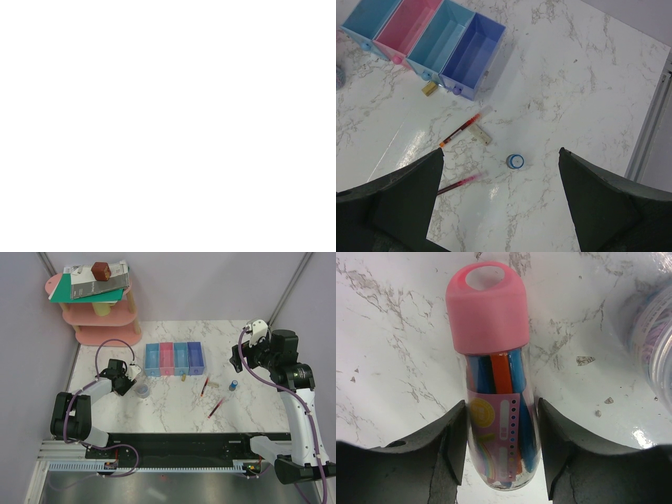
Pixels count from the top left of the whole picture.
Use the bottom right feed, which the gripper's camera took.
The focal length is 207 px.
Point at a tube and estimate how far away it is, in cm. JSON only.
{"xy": [488, 310], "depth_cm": 9.6}
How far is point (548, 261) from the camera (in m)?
0.113
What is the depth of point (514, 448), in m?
0.122
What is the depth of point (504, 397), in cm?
11.2
